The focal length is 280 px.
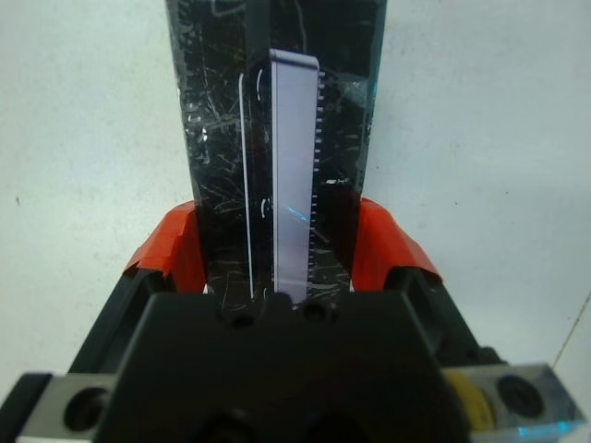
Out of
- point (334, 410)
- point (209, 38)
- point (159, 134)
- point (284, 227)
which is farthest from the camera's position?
point (159, 134)

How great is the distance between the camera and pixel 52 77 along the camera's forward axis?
123 mm

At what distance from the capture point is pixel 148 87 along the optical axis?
12.6cm

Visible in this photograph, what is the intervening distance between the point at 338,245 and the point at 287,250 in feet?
0.065

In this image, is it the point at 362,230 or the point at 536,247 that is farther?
the point at 536,247

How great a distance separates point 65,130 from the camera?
0.129m

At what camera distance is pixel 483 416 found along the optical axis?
4.4cm

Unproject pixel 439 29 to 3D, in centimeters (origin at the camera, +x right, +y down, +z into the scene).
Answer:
(7.2, -9.1, 12.3)

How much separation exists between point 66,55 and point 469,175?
0.198m

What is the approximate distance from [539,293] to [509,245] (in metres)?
0.038

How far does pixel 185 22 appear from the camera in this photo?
76mm

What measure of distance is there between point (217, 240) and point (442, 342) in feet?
0.258

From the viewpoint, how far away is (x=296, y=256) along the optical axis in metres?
0.108

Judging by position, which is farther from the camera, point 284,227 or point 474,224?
point 474,224

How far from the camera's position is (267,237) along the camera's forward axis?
0.105 meters

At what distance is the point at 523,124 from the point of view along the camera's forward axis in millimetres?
134

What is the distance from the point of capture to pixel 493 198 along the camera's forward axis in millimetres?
143

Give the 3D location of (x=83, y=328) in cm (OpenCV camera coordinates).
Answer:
(-10.7, 5.3, 15.2)

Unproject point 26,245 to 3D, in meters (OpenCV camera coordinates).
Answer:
(-0.130, 0.008, 0.141)

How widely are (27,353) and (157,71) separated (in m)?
0.170

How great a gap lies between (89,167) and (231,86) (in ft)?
0.304

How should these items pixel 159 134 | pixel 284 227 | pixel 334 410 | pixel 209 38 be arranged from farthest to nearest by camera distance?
pixel 159 134 > pixel 284 227 > pixel 209 38 > pixel 334 410

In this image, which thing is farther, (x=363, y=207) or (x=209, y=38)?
(x=363, y=207)
